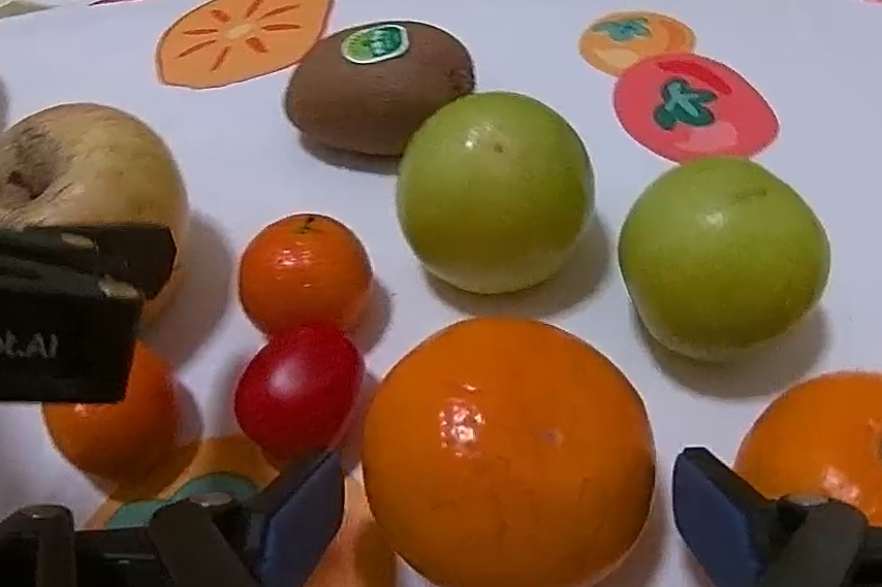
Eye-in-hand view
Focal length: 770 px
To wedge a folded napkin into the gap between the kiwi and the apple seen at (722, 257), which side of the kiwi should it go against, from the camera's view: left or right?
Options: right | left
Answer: right
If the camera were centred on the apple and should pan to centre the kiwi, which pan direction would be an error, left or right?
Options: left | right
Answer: right
